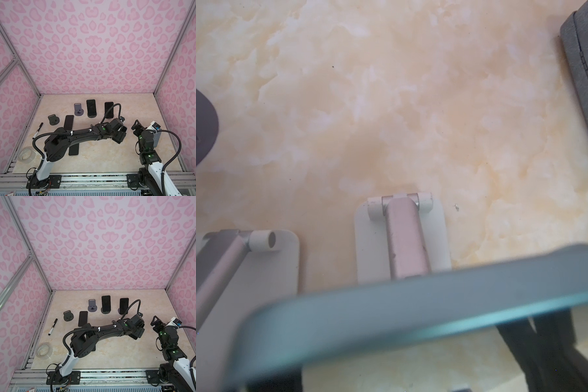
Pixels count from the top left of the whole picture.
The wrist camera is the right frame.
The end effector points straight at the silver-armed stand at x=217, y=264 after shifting 0.10 m to the left and 0.01 m up.
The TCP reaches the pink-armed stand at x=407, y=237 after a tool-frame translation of 0.01 m to the left, 0.01 m up and 0.04 m forward.
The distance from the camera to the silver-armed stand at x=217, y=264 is 0.11 m.
